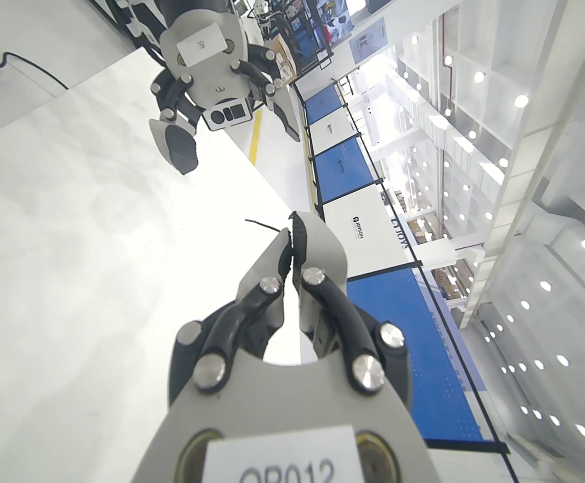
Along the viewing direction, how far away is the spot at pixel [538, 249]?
3.96 meters.
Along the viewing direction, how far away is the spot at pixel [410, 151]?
5.64 meters.
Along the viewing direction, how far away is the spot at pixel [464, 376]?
1.65 meters.
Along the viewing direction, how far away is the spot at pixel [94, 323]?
0.20 meters.
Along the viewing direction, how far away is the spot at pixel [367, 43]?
4.22 meters.
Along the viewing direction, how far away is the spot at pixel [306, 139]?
4.28 meters.
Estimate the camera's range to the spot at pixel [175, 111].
0.18 meters.
